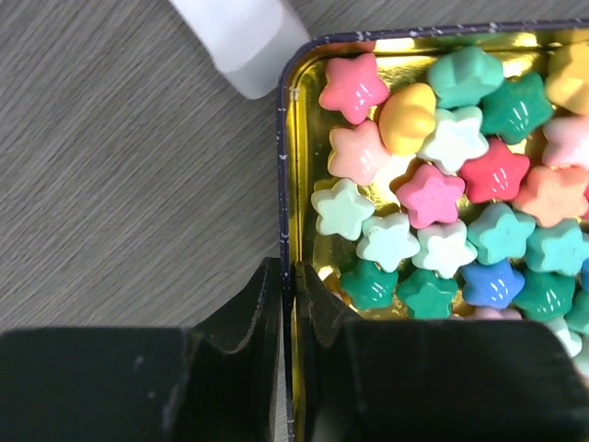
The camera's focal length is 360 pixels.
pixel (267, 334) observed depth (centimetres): 7.9
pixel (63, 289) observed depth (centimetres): 18.2
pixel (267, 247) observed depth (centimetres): 16.4
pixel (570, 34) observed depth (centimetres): 10.3
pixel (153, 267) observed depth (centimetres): 17.3
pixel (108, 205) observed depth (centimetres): 16.4
